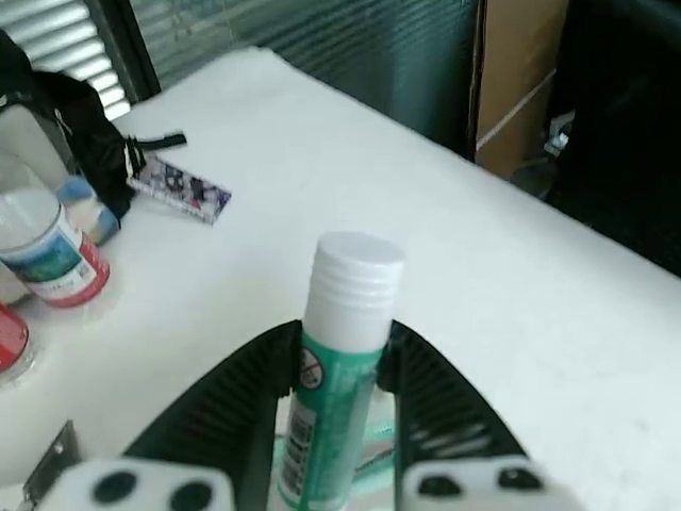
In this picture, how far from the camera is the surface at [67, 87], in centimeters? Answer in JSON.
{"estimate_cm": 46.7}
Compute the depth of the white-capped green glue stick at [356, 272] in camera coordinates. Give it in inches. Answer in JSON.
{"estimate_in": 4.7}
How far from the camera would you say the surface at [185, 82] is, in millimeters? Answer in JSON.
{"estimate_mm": 695}
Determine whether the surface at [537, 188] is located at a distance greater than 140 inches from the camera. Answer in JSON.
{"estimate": false}
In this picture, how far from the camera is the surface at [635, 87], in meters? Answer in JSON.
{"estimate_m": 0.503}
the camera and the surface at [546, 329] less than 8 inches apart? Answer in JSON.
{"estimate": false}
